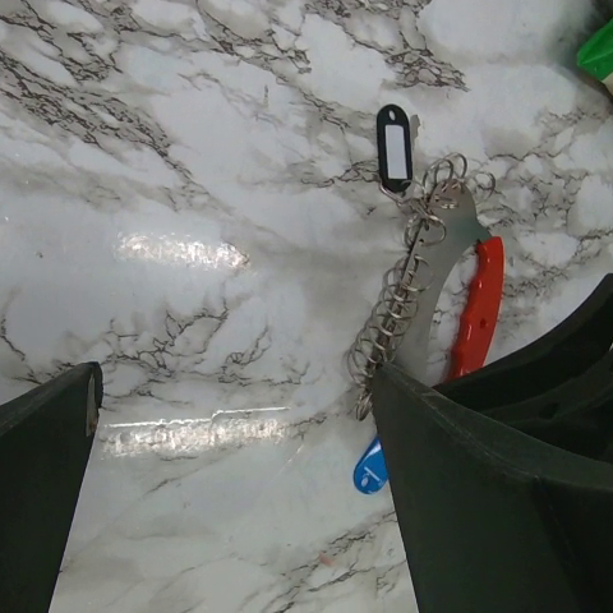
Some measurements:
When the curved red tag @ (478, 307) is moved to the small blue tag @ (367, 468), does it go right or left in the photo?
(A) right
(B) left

(B) left

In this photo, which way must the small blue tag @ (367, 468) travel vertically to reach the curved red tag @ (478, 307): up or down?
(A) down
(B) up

(B) up

